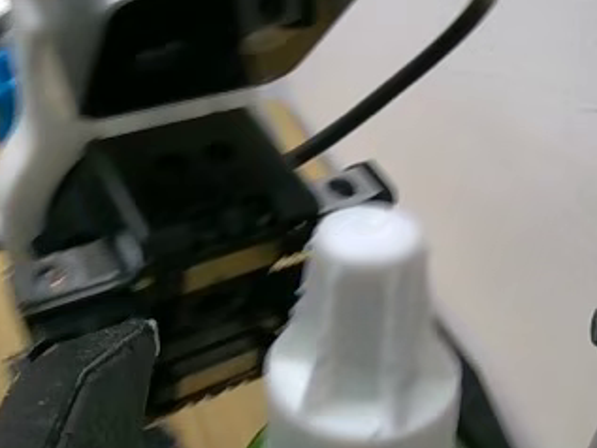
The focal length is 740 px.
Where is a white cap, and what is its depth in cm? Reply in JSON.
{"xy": [360, 368], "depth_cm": 9.4}
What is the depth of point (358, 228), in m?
0.089
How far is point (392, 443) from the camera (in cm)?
9.6
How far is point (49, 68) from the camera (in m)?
0.122
